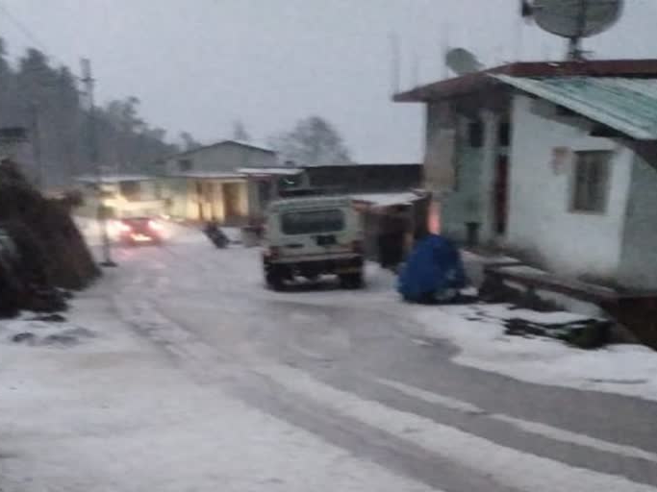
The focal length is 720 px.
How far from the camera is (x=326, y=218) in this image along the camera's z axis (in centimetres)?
1886

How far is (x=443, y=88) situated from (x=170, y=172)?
44.5m

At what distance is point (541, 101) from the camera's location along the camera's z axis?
44.1ft

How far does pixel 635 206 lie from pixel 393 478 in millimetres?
7569

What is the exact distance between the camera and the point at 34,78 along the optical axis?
73.0m

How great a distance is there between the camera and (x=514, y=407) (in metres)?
7.41

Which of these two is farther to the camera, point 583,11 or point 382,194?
point 382,194

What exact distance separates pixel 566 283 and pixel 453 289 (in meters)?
2.83

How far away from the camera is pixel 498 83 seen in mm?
14657

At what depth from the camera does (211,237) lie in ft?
127

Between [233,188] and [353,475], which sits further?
[233,188]

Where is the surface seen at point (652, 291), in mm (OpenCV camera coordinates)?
(5116, 721, 11415)

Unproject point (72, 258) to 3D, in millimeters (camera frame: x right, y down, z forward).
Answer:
(-7856, 399, 22120)

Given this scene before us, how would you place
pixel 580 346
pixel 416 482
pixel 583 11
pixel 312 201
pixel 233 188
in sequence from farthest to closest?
pixel 233 188, pixel 312 201, pixel 583 11, pixel 580 346, pixel 416 482

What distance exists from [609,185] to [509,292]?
291 centimetres

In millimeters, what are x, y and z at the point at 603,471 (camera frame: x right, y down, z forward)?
(2146, 1759, 5639)

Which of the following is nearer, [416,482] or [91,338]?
[416,482]

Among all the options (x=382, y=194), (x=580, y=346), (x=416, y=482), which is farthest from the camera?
(x=382, y=194)

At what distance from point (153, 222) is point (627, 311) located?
1494 inches

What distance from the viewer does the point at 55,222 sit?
21712 mm

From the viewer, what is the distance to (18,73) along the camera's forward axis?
7416 cm

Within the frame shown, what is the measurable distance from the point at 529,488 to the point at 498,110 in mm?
11699

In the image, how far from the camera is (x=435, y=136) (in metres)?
19.0
